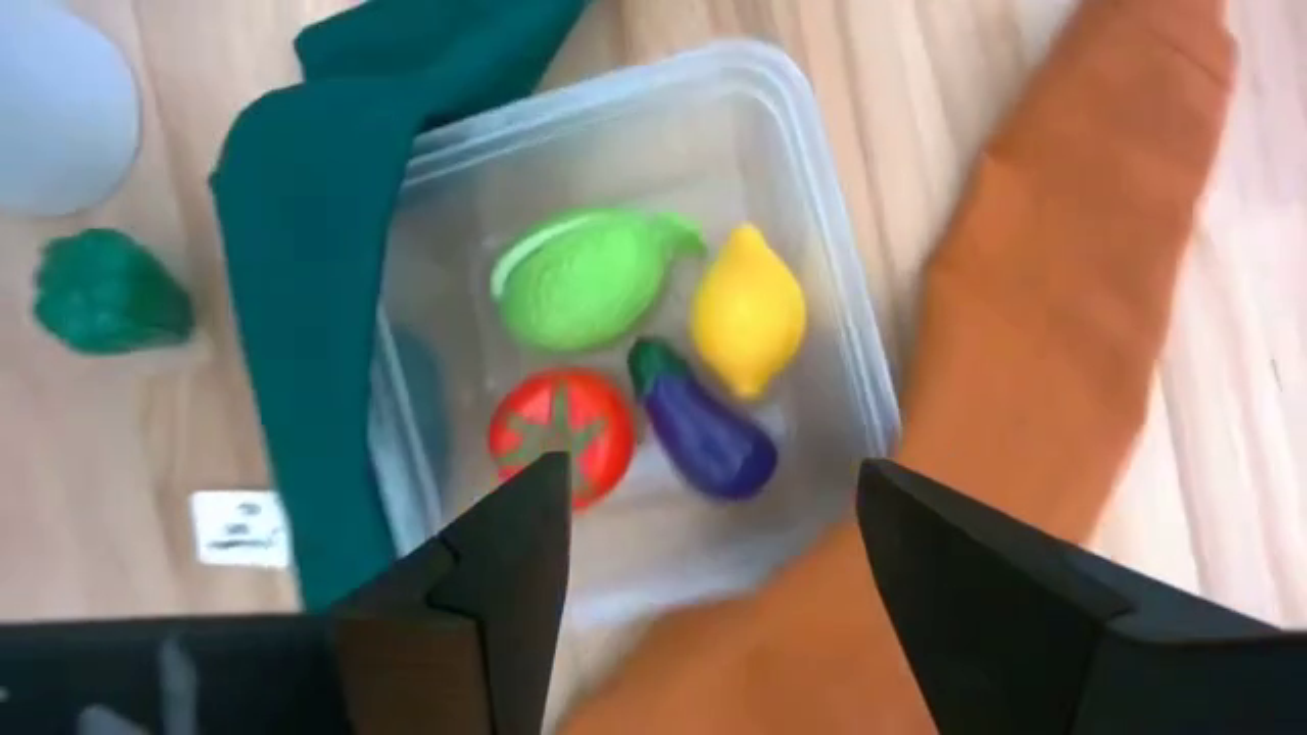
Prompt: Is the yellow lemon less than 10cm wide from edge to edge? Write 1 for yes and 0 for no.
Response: 1

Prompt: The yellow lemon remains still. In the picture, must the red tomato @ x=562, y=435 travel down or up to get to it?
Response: Up.

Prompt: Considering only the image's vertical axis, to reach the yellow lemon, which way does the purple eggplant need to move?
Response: Up.

